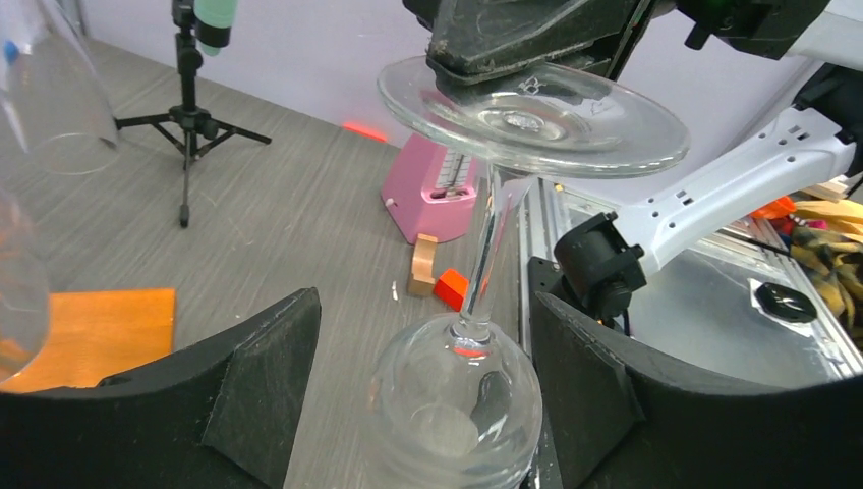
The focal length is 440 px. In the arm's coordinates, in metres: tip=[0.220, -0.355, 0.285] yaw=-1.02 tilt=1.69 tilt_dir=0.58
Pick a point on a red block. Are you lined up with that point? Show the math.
Red block: at (453, 288)
Where the gripper would land if lowered straight down: (422, 300)
Offset right in the picture ≈ 0.098 m
Offset up in the picture ≈ 0.233 m
Picture right, in the arm's axes = (cos(yaw), sin(yaw)) = (cos(-1.02), sin(-1.02)) = (0.523, -0.852)
Picture up, in the arm's axes = (-sin(yaw), cos(yaw)) = (0.852, 0.523)
Move = offset right × picture right + offset up × picture up = 0.098 × (0.523, -0.852) + 0.233 × (0.852, 0.523) = (0.250, 0.038) m
Goal = tip + move = (0.220, -0.355) + (0.250, 0.038) = (0.470, -0.317) m
Length of the move = √(0.250² + 0.038²) = 0.253 m
Lined up (within 0.02 m)? 0.253 ≥ 0.02, so no
